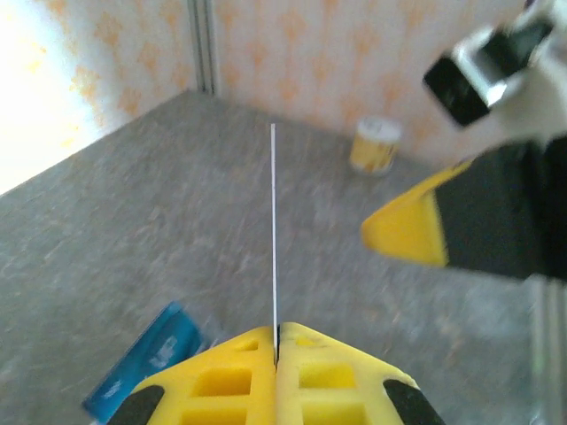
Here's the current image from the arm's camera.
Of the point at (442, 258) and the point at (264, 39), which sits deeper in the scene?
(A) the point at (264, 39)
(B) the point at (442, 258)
A
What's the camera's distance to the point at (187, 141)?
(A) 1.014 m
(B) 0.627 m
B
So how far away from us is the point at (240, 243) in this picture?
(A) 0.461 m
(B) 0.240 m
A
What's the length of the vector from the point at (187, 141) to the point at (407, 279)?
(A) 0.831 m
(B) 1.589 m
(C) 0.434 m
C
